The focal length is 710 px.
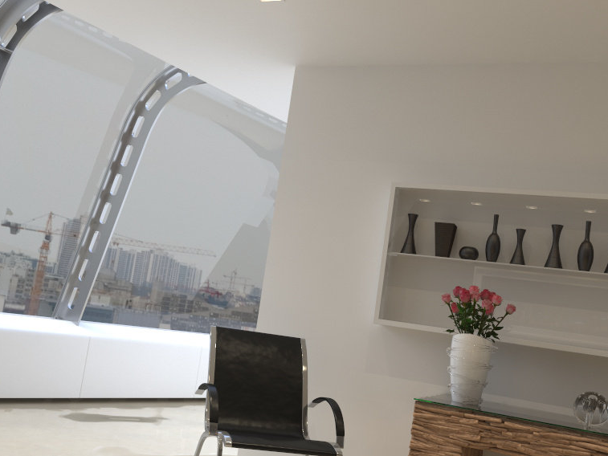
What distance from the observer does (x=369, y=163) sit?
4.91 meters

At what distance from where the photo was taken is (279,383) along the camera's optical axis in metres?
4.33

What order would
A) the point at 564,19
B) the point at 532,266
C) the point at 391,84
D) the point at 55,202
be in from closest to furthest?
the point at 564,19, the point at 532,266, the point at 391,84, the point at 55,202

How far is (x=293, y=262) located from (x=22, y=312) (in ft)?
10.1

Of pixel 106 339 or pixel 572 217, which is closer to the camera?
pixel 572 217

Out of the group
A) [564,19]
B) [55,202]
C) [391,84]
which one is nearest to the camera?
[564,19]

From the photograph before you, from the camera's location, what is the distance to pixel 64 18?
5668mm

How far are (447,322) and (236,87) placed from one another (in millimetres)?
2770

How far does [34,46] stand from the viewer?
5.79m

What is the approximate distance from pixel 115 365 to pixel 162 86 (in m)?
2.73

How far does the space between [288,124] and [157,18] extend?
1.18 m

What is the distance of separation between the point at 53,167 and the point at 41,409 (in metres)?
2.13

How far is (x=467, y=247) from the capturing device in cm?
439

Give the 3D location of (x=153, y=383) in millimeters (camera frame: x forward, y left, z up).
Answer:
(7286, 1556, -1602)

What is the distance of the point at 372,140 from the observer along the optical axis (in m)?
4.93

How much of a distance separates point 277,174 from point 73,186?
2.79m

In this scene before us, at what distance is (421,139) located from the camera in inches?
189

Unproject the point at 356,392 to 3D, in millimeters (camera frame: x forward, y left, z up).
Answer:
(4671, -341, -1075)

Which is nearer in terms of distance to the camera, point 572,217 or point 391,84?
point 572,217

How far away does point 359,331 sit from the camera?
186 inches

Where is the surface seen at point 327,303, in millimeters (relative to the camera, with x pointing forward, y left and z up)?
(4850, -158, -511)

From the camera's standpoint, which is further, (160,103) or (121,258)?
(121,258)

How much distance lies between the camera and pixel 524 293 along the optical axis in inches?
166
